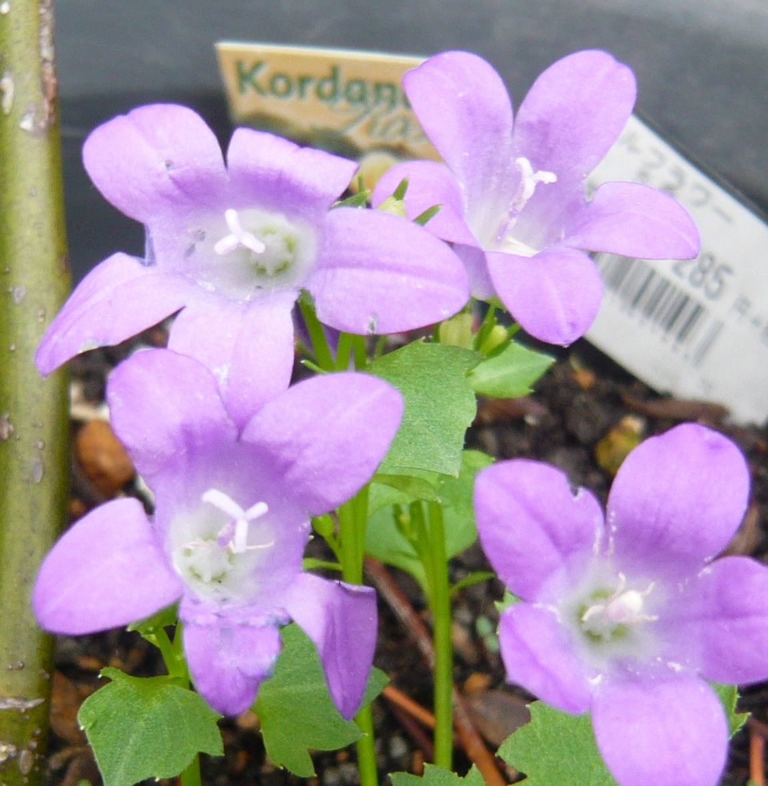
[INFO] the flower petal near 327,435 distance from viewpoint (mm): 136
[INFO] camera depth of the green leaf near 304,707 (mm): 167
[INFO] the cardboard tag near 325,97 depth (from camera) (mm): 237
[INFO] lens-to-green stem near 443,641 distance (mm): 193
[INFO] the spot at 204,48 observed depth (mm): 252
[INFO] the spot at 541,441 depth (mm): 250
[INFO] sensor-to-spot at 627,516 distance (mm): 147
